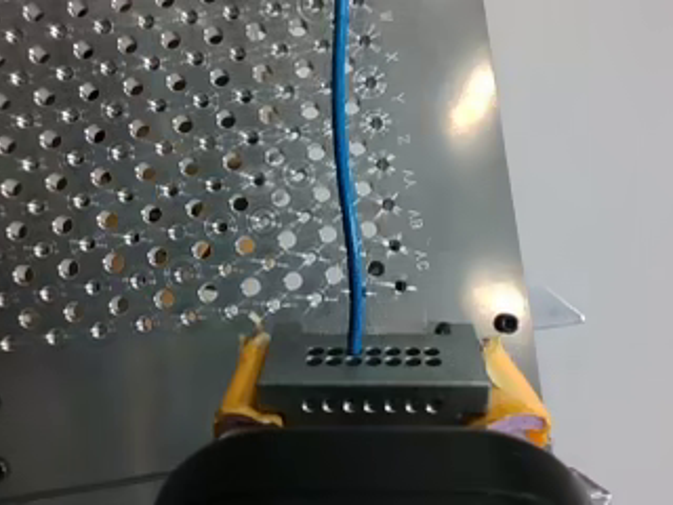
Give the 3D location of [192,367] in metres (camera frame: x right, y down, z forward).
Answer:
(-0.067, 0.053, 0.296)

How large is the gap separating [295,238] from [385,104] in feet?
0.26

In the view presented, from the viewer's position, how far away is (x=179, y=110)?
303 millimetres

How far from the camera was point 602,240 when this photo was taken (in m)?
0.33

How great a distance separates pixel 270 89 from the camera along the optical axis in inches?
12.04

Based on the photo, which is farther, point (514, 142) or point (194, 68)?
point (514, 142)

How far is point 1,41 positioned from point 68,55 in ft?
0.10

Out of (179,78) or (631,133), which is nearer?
(179,78)

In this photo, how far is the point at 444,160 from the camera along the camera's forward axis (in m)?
0.31

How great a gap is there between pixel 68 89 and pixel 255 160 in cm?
9.1

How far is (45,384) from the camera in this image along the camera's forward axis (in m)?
0.29

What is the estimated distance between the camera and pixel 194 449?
29.3 centimetres

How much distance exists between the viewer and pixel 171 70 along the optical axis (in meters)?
0.30

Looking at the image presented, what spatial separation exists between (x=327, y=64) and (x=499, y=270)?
0.13 meters

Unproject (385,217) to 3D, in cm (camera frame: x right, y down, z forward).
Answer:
(2.4, -1.7, 30.4)

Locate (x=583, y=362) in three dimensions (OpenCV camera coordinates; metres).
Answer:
(0.131, 0.059, 0.331)

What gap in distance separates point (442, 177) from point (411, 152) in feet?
0.06

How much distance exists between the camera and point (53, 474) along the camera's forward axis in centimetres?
29.0

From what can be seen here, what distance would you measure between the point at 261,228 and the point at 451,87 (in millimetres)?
115

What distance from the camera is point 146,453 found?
0.958ft

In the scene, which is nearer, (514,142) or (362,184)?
(362,184)
